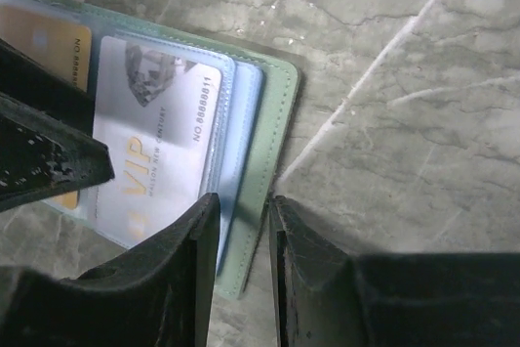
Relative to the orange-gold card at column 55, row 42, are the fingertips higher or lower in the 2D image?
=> In the 2D image, the fingertips appear lower than the orange-gold card at column 55, row 42.
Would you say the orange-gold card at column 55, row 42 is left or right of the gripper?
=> The lateral correction needed for the orange-gold card at column 55, row 42 is to the left.
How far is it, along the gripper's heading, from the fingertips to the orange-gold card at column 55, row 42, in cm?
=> Looking down the gripper's axis, the fingertips are behind the orange-gold card at column 55, row 42 by 6.1 cm.
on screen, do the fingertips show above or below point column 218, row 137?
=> In the image, the fingertips are below point column 218, row 137.
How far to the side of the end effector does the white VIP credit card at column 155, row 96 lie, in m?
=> The lateral offset of the white VIP credit card at column 155, row 96 from the gripper fingertips is 0.037 m left.
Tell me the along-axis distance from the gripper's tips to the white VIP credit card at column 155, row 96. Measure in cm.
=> The gripper's remaining advance to be level with the white VIP credit card at column 155, row 96 is 3.0 cm.
